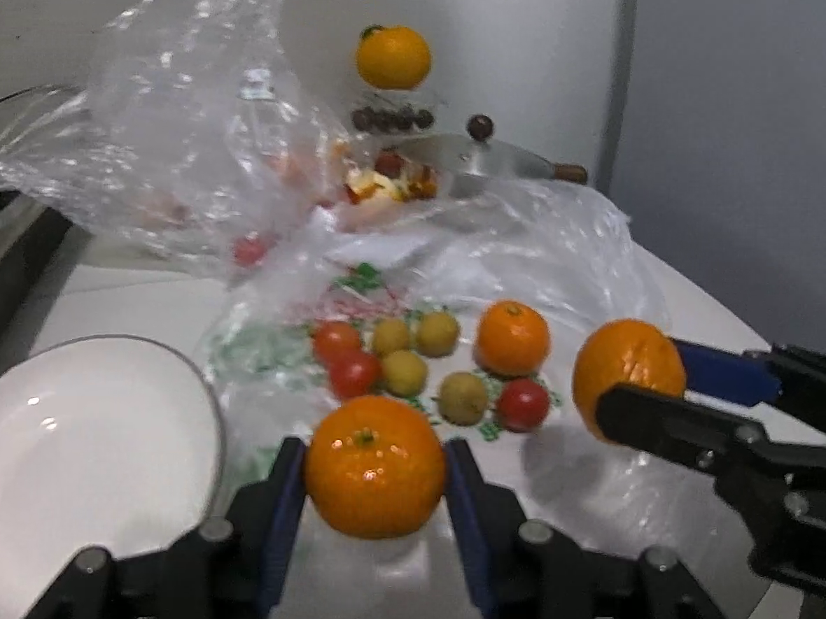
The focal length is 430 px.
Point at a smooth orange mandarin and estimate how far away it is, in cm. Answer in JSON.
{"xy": [376, 459], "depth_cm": 10.3}
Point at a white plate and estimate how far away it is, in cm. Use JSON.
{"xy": [96, 443], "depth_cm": 18.6}
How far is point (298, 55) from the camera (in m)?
0.505
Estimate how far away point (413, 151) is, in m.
0.399
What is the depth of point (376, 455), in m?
0.103
